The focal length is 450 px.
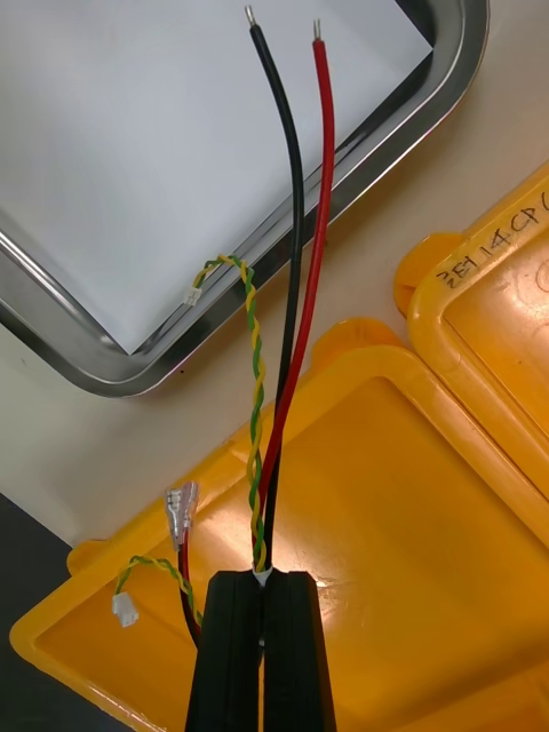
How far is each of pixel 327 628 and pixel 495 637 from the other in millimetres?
128

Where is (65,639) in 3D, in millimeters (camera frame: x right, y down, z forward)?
(-133, 183, 298)

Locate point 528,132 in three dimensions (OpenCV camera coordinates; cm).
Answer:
(12.6, -11.1, 21.2)

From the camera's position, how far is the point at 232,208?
23.1 cm

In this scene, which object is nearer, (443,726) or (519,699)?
(519,699)

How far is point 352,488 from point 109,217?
0.220 m

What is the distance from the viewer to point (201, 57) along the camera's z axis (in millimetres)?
206

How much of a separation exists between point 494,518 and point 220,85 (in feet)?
0.996

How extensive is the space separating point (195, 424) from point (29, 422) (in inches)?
4.42

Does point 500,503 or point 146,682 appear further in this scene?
point 146,682

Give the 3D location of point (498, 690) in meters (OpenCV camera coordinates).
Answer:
(0.188, 0.261, 0.359)

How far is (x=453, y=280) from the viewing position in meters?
0.175

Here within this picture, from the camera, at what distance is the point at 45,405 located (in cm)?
29.2

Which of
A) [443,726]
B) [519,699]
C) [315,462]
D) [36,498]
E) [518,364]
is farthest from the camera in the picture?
[443,726]

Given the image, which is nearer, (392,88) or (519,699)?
(392,88)

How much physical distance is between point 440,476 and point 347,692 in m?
0.230

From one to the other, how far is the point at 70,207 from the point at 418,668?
0.418 metres

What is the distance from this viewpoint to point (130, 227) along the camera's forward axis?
0.784 feet

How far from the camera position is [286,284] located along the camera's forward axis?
24.7 cm

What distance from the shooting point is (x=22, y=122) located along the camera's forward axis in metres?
0.223

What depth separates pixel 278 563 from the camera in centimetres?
32.6

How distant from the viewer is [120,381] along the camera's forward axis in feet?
0.808

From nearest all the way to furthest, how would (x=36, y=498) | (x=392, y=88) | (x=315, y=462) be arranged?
(x=392, y=88) < (x=315, y=462) < (x=36, y=498)
